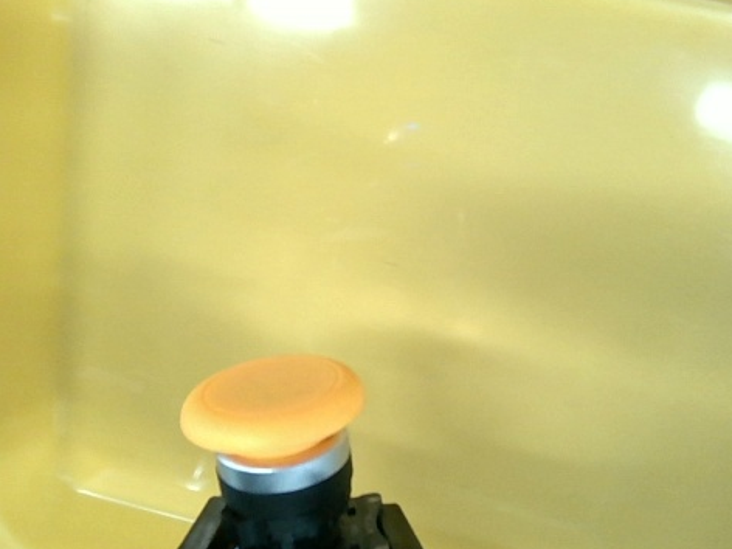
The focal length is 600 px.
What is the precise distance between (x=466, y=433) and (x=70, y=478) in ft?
0.528

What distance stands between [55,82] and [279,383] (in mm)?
129

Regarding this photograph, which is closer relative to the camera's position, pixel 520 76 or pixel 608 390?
pixel 520 76

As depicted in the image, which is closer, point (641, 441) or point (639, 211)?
point (639, 211)

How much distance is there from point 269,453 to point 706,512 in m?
0.180

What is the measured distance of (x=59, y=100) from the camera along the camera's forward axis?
19.3cm

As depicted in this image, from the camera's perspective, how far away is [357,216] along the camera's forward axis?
0.198 metres

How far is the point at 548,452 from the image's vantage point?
0.214 meters

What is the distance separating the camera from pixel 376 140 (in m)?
0.191

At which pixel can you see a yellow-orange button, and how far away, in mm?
(273, 403), 125 mm

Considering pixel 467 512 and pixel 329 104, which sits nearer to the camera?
pixel 329 104

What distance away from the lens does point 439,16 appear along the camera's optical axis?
0.180 m

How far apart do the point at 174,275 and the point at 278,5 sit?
0.308 ft

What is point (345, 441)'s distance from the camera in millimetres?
128

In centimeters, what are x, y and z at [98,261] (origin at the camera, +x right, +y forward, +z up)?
(-9.5, 21.0, 0.5)

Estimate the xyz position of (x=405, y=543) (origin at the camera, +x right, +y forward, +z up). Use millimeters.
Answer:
(9, 129, -60)

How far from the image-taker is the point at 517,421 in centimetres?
21.1

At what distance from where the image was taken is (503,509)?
0.222 m
